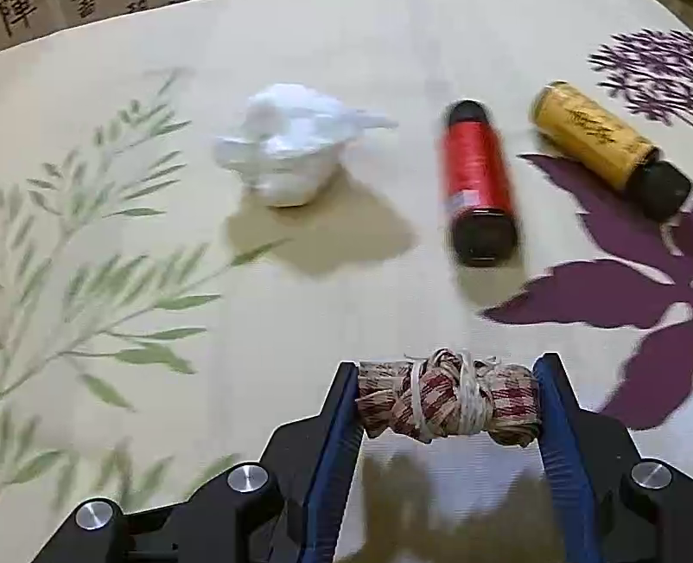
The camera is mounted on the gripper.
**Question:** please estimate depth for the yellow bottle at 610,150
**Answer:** Roughly 172 millimetres.

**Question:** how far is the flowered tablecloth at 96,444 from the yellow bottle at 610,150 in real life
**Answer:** Roughly 199 millimetres.

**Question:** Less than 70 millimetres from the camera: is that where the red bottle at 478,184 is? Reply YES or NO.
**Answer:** NO.

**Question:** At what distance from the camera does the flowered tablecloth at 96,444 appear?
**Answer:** Roughly 141 millimetres.

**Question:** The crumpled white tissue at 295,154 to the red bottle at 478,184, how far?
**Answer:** Roughly 59 millimetres.

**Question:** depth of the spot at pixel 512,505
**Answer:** Roughly 120 millimetres.

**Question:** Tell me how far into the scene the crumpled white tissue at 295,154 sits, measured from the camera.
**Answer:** Roughly 165 millimetres.

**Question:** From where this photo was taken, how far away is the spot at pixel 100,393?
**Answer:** Roughly 151 millimetres.

